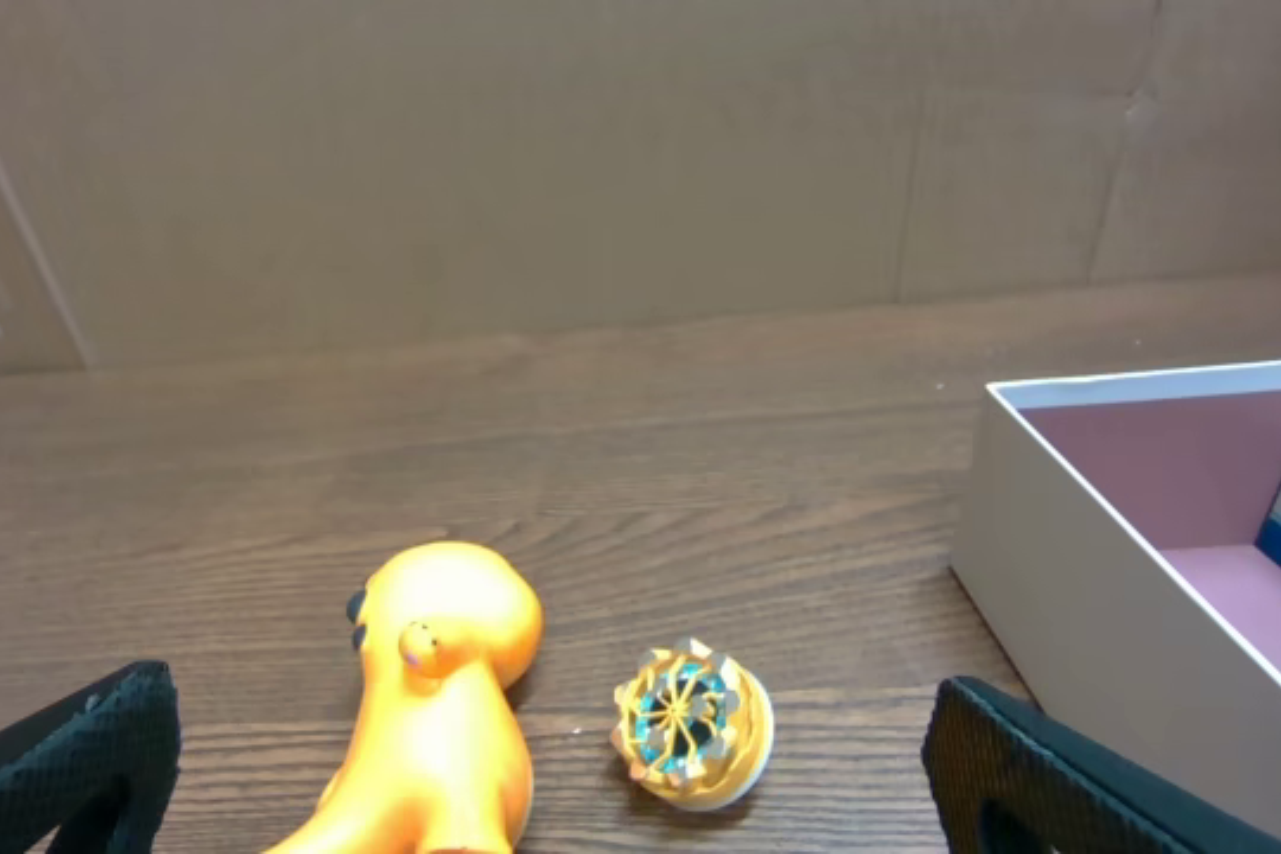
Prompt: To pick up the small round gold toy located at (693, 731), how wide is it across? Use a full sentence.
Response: Width-wise, the small round gold toy located at (693, 731) comes in at 4.9 cm.

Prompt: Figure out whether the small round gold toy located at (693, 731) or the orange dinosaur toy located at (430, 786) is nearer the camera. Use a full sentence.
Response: Out of the orange dinosaur toy located at (430, 786) and the small round gold toy located at (693, 731), closest to the camera is the orange dinosaur toy.

